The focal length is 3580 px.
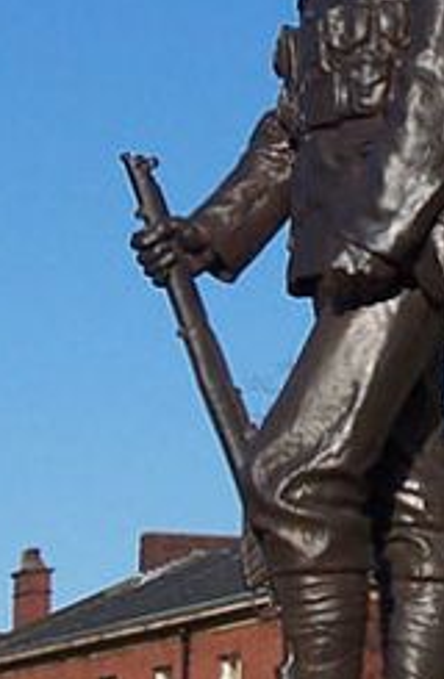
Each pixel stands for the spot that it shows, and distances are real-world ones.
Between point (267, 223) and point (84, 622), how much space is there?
5079 centimetres

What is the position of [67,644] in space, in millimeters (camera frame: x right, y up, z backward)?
(-2405, -4764, -56073)

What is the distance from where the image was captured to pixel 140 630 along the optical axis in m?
52.4

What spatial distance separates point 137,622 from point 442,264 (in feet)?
150

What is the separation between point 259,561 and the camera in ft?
24.3

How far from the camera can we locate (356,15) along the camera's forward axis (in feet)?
23.9

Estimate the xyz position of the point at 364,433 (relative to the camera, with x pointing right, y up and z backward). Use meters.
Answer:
(0.28, -0.19, -7.04)

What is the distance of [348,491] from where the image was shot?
277 inches

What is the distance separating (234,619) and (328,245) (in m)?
41.4

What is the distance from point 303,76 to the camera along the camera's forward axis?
744cm

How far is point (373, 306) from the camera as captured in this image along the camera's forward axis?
7.09 m

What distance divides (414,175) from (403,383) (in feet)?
1.44

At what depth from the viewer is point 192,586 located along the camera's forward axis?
53.9 m

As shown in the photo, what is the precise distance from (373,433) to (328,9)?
925 millimetres

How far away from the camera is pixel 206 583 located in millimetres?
52974

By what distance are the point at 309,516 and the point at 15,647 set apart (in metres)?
53.5

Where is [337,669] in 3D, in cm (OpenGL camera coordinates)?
(23, -64, -702)

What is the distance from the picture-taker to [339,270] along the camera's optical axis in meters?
6.98
